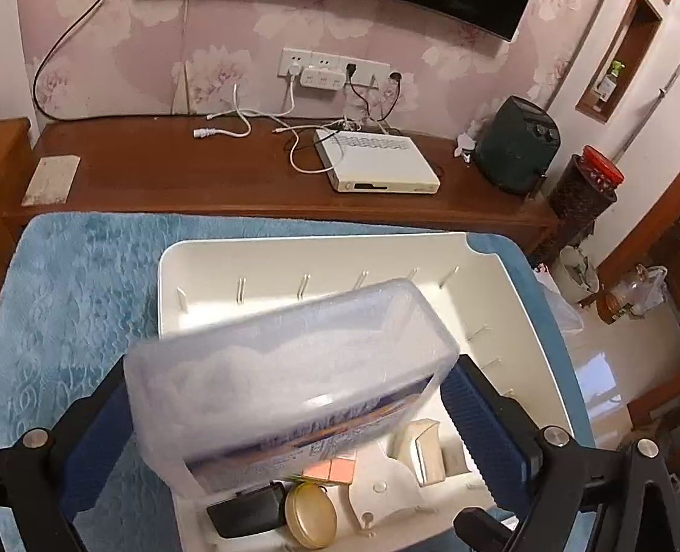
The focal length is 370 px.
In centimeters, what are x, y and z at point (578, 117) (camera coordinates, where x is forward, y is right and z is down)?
(119.5, 99.8, -61.5)

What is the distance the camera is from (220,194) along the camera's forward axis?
80.8 centimetres

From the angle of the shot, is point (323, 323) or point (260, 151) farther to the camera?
point (260, 151)

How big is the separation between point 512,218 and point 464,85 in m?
0.47

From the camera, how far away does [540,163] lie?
1.08m

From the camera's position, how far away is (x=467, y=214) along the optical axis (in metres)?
1.05

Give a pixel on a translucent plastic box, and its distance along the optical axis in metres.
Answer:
(290, 371), 0.085 metres

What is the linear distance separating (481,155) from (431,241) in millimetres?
1034

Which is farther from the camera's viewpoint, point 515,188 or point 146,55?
point 515,188

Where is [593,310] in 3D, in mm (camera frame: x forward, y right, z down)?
(1594, 1314, 193)

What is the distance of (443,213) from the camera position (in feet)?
3.31

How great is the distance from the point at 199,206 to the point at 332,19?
0.62 meters

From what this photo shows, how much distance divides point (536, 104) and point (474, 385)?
154.8 centimetres

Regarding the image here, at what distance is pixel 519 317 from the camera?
12.86 inches

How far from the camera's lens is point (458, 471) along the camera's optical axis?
0.27m

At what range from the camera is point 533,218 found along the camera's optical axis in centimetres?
117.5

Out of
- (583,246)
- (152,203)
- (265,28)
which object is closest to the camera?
(152,203)

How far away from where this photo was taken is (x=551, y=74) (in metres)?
1.12

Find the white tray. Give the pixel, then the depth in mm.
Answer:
[520, 335], 326 mm

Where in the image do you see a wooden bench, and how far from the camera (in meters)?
(229, 171), 0.860 meters
